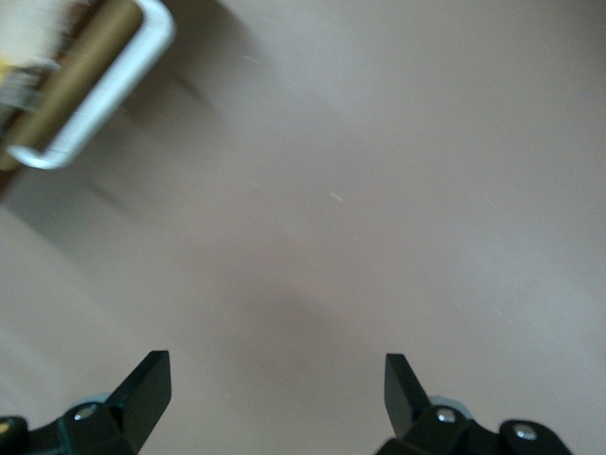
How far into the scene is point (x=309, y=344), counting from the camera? ~0.489 m.
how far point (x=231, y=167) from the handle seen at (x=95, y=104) ~0.176 m.
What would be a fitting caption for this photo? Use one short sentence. A robot's gripper hovers over a plain, pale surface.
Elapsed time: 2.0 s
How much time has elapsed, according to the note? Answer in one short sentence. The elapsed time is 2.0 s.
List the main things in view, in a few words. Gripper fingers, drawer-like object with a handle, plain surface
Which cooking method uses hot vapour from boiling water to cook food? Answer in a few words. It is called steaming
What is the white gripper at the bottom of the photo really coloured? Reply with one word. Black
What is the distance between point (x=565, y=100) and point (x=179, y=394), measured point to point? ~0.624 m.
